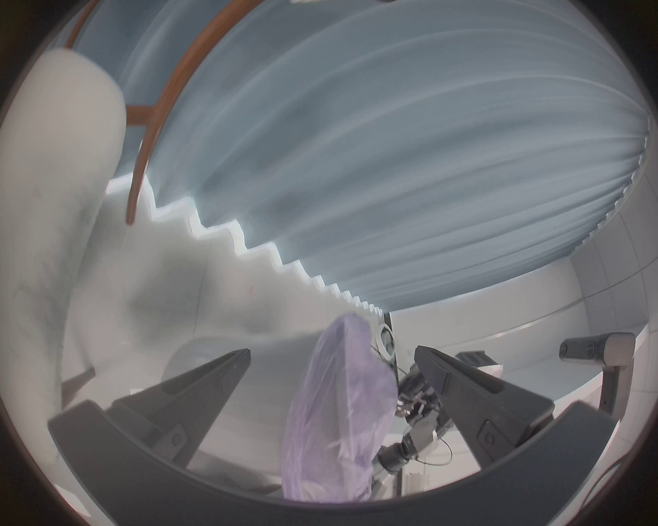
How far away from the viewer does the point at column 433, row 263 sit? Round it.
96 cm
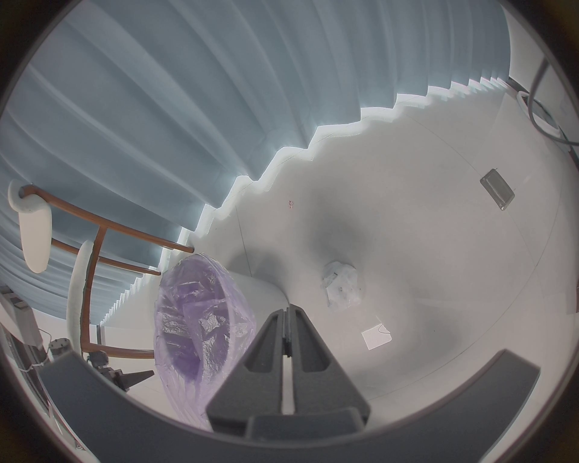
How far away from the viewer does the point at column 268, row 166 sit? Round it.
68 cm
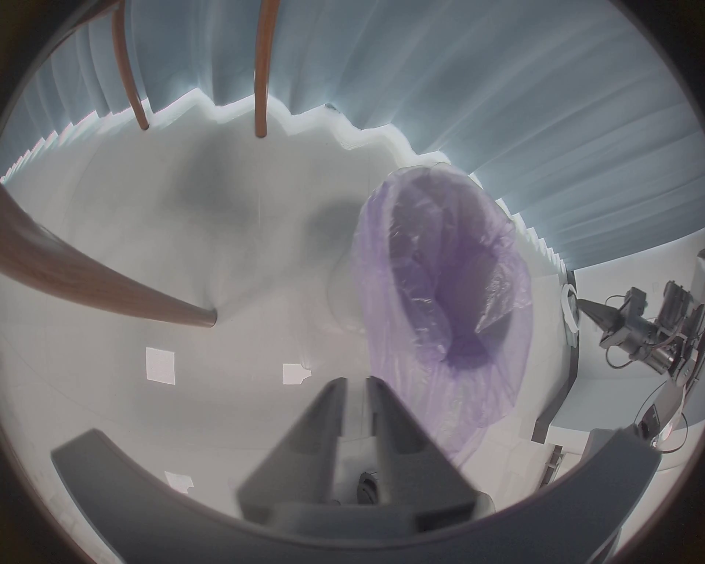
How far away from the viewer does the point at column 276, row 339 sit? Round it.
32 cm
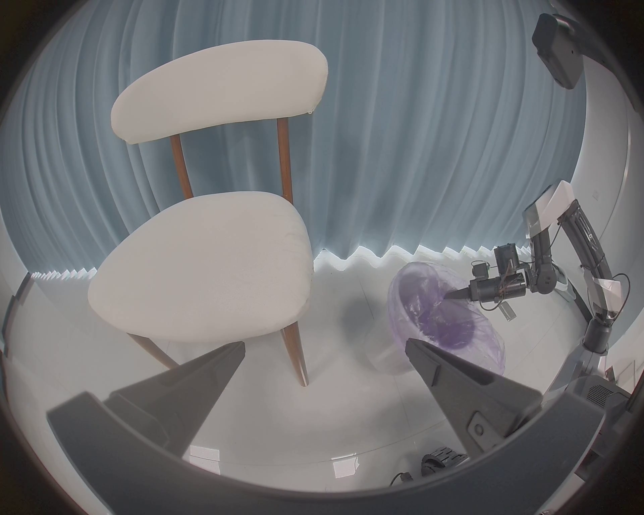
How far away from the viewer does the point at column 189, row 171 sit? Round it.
42 cm
